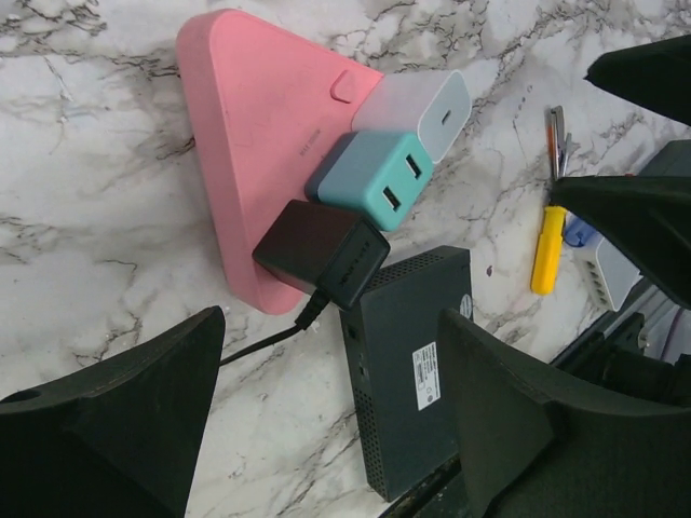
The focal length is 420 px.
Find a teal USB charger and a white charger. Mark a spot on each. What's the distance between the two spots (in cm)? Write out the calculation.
Teal USB charger: at (378, 178), depth: about 17.1 cm
White charger: at (421, 108), depth: about 18.6 cm
Gap in the image plane: about 3.9 cm
Depth gap = 18.6 - 17.1 = 1.5 cm
Total distance = sqrt(gap in the image plane^2 + depth gap^2) = sqrt(3.9^2 + 1.5^2) = 4.2 cm
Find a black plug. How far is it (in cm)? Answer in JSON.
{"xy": [322, 251], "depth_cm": 16.5}
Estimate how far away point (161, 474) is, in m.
0.099
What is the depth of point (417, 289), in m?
0.274
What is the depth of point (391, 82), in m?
0.209
